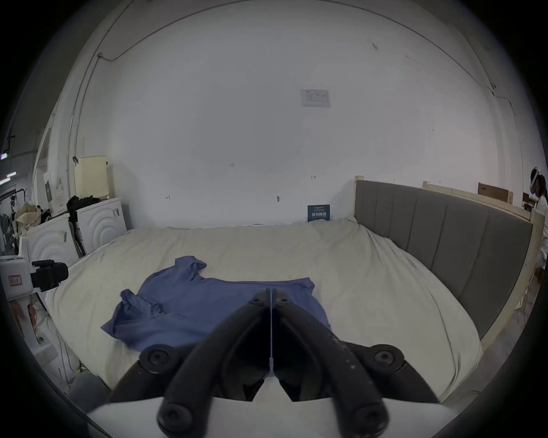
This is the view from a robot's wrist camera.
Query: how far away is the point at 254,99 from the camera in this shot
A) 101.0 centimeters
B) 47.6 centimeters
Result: A
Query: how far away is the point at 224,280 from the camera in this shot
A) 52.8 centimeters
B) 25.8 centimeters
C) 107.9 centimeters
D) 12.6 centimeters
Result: A
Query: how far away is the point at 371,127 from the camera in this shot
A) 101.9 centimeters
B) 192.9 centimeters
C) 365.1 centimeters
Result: A
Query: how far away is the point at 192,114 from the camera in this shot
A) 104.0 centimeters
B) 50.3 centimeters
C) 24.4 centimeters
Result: A
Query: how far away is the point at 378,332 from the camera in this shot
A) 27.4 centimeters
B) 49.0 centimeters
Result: A
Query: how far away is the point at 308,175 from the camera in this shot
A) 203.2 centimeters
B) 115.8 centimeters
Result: B
